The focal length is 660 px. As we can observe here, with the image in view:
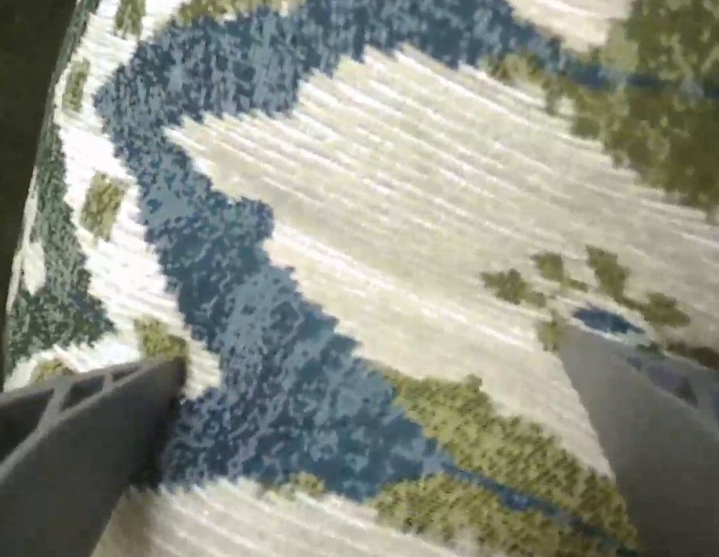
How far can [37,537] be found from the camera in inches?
3.19

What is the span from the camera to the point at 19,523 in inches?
3.04

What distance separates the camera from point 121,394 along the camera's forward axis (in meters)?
0.098

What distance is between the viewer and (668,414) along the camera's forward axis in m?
0.074

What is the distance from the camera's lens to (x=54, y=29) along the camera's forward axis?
0.454 m

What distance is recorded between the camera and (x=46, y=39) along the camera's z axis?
0.451m
